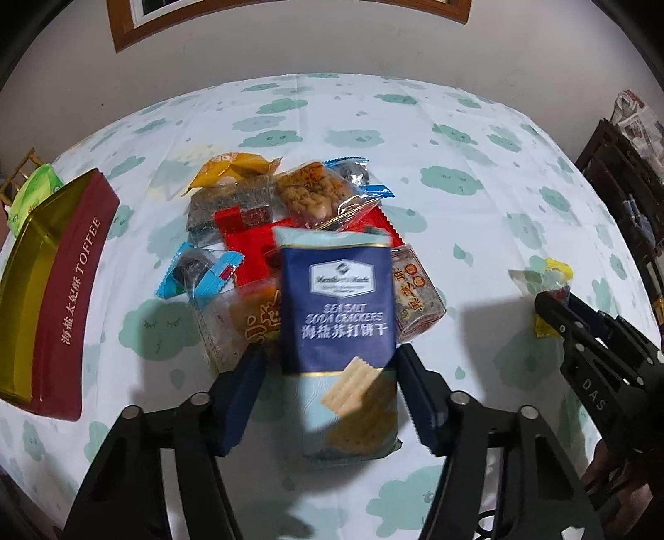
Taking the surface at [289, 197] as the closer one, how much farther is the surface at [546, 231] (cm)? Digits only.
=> 4.2
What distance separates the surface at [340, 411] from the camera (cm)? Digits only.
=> 10.3
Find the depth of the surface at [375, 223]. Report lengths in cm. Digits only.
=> 16.8
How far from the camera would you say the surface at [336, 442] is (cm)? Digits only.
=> 9.9
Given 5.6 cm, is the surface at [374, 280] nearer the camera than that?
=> no
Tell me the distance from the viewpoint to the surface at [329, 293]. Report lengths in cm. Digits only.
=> 11.5
